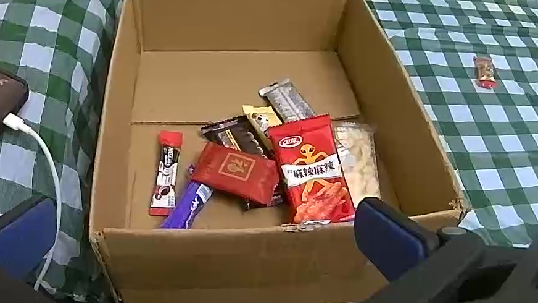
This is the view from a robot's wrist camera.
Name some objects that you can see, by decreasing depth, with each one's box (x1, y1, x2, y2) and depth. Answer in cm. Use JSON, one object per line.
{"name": "clear plastic snack bag", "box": [333, 121, 381, 207], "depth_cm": 43.7}
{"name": "red snack bag", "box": [268, 114, 355, 223], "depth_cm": 42.6}
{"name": "small red snack packet", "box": [191, 142, 278, 206], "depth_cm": 41.1}
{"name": "purple candy wrapper", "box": [160, 181, 213, 229], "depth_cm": 40.1}

